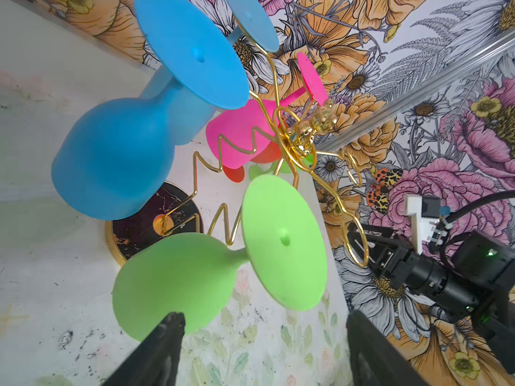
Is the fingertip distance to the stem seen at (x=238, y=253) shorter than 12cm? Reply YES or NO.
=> YES.
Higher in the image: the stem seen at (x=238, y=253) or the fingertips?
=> The stem seen at (x=238, y=253).
